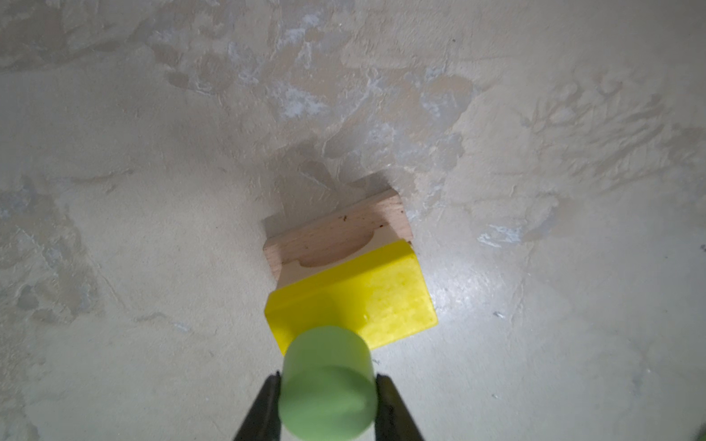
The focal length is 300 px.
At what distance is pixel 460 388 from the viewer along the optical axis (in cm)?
20.5

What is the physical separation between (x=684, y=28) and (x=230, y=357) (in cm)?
29.6

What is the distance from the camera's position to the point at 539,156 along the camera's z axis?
170 millimetres

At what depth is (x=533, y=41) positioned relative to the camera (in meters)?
0.154

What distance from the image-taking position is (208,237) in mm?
164

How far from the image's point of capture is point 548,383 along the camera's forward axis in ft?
0.688

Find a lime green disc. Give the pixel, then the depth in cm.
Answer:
(328, 392), 8.9 cm

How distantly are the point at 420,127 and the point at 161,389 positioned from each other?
0.699 feet

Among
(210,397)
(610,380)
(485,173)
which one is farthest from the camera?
(610,380)

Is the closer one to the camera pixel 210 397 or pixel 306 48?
pixel 306 48

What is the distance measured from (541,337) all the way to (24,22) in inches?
12.80

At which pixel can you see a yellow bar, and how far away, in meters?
[371, 297], 0.116 meters

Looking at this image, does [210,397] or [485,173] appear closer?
[485,173]

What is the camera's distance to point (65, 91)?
0.450 ft

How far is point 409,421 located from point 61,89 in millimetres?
203

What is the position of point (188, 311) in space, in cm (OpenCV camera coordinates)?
(-9.7, 5.0, 17.4)

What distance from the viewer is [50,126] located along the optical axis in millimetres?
141

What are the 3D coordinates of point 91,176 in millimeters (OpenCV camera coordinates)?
(-140, -22, 149)

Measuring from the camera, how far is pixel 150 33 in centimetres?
13.5
